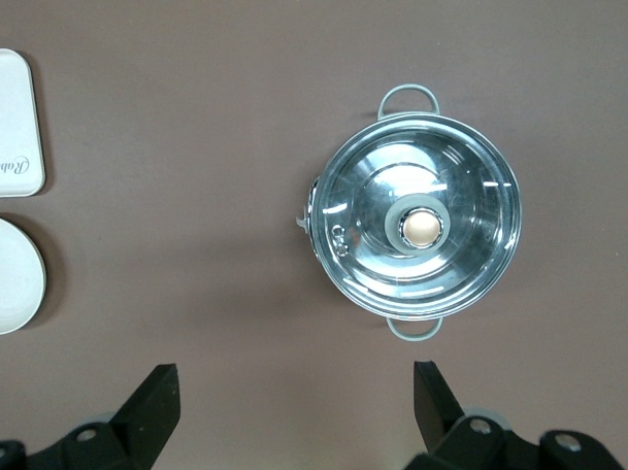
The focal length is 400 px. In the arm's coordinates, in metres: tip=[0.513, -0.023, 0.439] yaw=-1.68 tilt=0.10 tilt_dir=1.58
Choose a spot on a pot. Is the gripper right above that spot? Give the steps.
Pot: pixel (410, 220)
Going straight down, the gripper lands at: (337, 238)
Error right in the image ≈ 0.079 m
Error up in the image ≈ 0.032 m
Image right, in the arm's axes = (cos(yaw), sin(yaw)) = (cos(-1.68), sin(-1.68)) = (-0.109, -0.994)
Image up, in the arm's axes = (-sin(yaw), cos(yaw)) = (0.994, -0.109)
Move = error right × image right + error up × image up = 0.079 × (-0.109, -0.994) + 0.032 × (0.994, -0.109) = (0.023, -0.082) m
Target = tip + move = (0.513, -0.023) + (0.023, -0.082) = (0.536, -0.105) m
Length of the move = √(0.023² + (-0.082)²) = 0.085 m
Lined up (within 0.02 m)? 0.085 ≥ 0.02, so no
